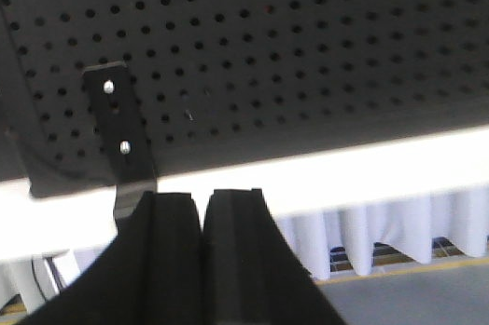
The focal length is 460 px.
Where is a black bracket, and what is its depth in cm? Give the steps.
Position in the image: (109, 87)
Endpoints: (104, 146), (146, 136)
Apparent span = sqrt((146 - 104)^2 + (146 - 136)^2) = 43 px
Real span: about 3.0 cm
Depth = focal length * real span / apparent span = 460 * 3.0 / 43 = 32.1 cm
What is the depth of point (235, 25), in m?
0.295
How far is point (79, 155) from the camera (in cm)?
33.1
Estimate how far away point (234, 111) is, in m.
0.320
